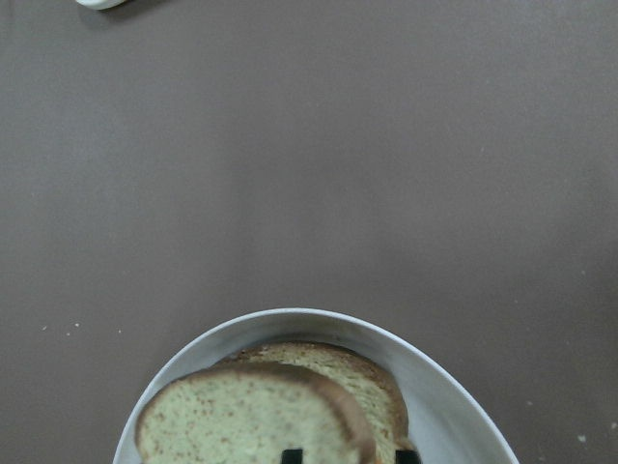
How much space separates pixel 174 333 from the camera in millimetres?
258

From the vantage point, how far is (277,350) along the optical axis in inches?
8.21

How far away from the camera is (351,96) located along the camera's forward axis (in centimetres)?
24.3

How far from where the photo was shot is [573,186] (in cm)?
19.7

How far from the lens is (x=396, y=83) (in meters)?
0.23

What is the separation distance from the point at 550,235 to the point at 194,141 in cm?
20.3

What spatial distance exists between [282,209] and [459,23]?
133mm

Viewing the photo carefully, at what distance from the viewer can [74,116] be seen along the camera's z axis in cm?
31.9

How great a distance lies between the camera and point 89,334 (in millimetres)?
281

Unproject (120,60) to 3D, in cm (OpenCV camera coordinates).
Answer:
(-13.3, -11.9, 31.2)

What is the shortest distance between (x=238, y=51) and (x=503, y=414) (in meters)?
0.24

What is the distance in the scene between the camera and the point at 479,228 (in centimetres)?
20.8

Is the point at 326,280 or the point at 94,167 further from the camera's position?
the point at 94,167

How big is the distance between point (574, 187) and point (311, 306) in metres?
0.13

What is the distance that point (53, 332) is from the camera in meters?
0.29

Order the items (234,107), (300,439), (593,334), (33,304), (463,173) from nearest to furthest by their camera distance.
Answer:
(300,439) → (593,334) → (463,173) → (234,107) → (33,304)

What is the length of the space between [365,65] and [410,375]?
161 millimetres

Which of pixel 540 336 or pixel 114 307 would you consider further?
pixel 114 307

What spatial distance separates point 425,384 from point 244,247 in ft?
0.40

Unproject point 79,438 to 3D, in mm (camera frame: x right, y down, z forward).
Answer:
(-140, 126, 270)

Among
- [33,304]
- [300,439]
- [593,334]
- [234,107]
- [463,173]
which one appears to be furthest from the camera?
[33,304]

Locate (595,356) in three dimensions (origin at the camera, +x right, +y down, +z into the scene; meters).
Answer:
(0.117, 0.052, 0.183)

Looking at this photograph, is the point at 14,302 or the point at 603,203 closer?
the point at 603,203
